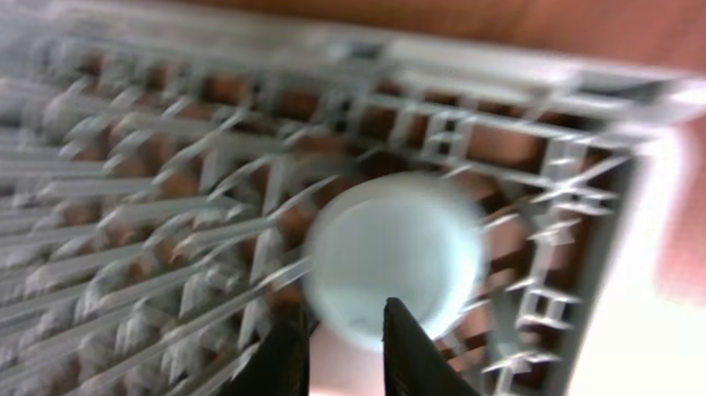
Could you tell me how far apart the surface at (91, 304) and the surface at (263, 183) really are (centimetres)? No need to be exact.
It's about 20 centimeters.
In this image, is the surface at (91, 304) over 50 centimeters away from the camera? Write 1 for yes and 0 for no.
0
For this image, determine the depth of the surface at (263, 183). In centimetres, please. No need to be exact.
Depth: 26 centimeters.
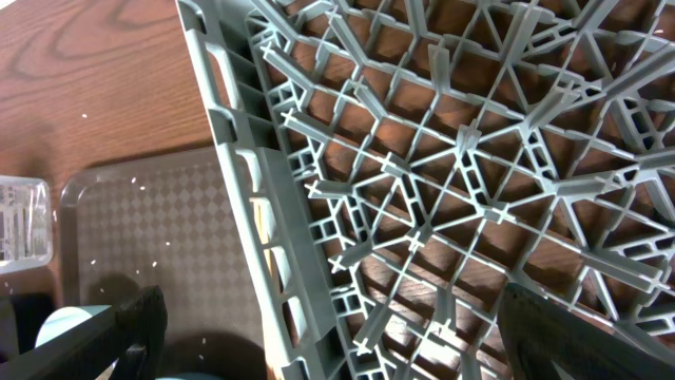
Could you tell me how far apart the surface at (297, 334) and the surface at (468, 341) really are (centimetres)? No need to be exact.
It's about 14 centimeters.
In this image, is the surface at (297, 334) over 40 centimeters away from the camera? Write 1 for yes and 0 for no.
0
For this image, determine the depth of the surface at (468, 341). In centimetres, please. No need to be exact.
Depth: 27 centimeters.
